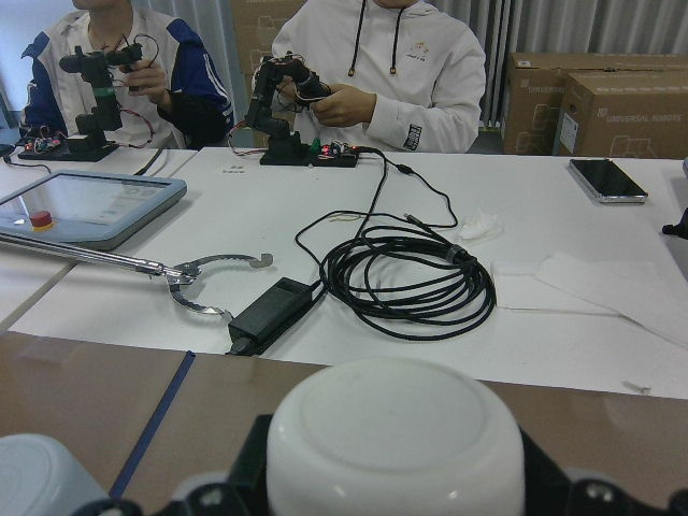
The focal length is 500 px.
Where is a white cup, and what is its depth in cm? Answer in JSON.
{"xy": [373, 435], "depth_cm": 10.9}
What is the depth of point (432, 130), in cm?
121.4
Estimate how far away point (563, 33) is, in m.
2.812
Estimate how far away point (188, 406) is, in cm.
41.2
